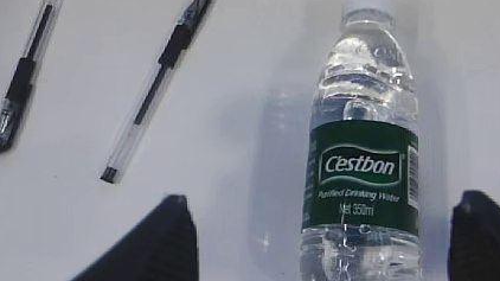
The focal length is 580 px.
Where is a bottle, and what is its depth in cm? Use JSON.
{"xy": [360, 237], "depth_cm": 27.4}
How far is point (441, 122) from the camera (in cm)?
35.1
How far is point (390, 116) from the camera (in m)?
0.30
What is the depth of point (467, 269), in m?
0.11
